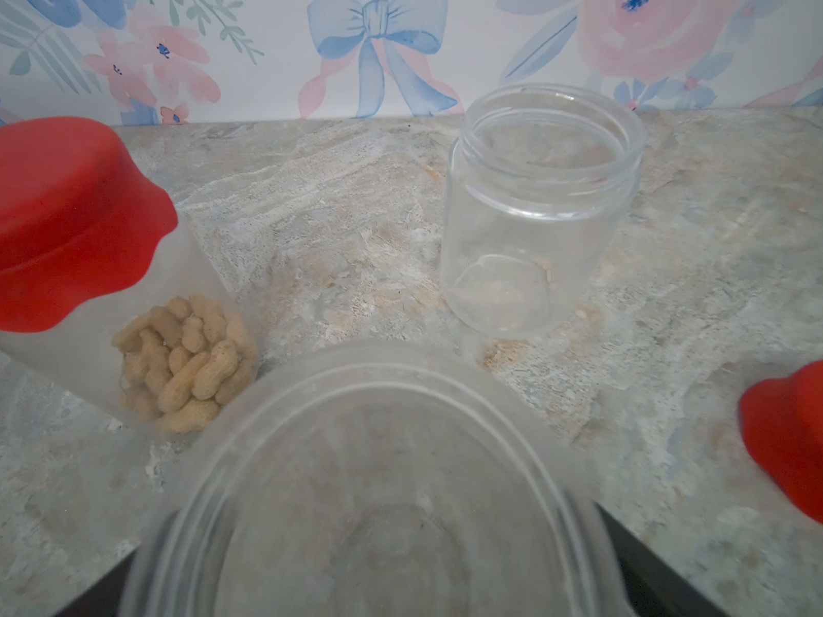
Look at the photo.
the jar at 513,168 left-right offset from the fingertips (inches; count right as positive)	1.8
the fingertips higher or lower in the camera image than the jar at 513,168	lower
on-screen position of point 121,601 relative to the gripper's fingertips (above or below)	below
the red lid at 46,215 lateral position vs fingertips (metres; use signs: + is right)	-0.098
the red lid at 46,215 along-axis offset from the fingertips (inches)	1.3
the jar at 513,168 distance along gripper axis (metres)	0.085
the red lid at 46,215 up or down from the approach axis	up
